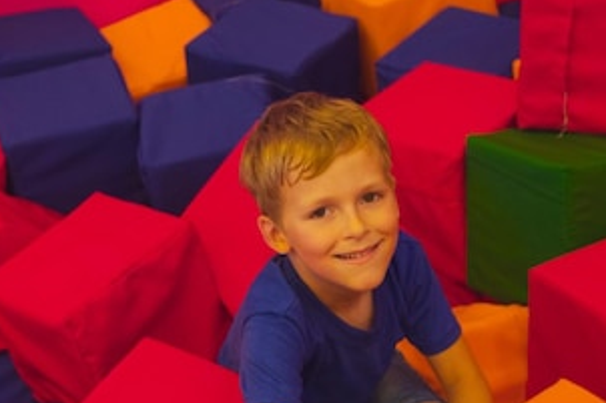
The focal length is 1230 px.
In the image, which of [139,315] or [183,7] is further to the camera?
[183,7]

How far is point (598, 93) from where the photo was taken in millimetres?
2125

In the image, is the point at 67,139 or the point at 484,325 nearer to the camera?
the point at 484,325

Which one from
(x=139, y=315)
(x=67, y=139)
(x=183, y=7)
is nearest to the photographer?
(x=139, y=315)

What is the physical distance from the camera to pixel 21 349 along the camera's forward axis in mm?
2131

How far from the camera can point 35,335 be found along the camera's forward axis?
2058 millimetres

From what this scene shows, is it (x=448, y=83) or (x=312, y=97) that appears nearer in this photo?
(x=312, y=97)

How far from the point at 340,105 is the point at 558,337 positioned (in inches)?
22.6

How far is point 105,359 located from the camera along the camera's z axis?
2035 mm

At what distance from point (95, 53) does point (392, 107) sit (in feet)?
2.62

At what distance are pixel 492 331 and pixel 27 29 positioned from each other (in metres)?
1.38

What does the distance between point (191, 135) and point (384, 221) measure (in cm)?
103

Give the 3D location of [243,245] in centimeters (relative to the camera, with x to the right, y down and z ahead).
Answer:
(-11, 8, 219)

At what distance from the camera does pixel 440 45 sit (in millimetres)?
2676

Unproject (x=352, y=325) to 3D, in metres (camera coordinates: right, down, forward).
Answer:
(0.07, 0.17, 1.71)

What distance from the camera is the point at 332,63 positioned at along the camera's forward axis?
2782 millimetres

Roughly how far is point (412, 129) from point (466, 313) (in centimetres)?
37

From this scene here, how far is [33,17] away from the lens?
9.61 feet

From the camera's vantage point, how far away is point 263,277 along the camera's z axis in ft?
5.53

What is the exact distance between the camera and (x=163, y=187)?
2494 mm

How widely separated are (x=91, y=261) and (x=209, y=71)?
0.81 meters

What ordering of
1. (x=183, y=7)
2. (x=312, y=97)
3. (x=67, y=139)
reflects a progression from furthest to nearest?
(x=183, y=7), (x=67, y=139), (x=312, y=97)

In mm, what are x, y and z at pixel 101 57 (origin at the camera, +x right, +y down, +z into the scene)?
(-452, -324, 2751)
